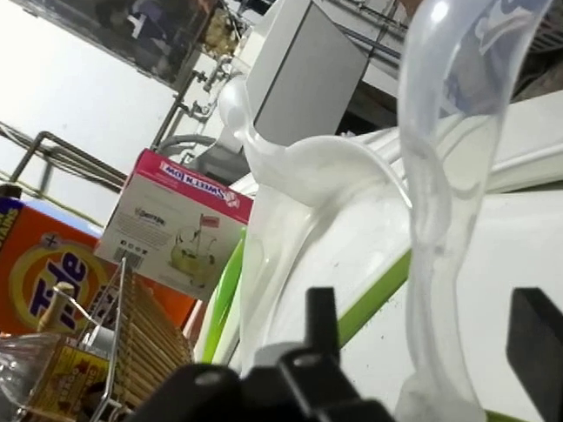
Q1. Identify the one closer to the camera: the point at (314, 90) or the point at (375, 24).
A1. the point at (314, 90)

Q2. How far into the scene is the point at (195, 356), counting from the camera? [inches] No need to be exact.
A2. 26 in

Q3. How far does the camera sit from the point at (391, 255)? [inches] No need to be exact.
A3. 14 in

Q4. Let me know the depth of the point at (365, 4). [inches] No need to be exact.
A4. 100 in

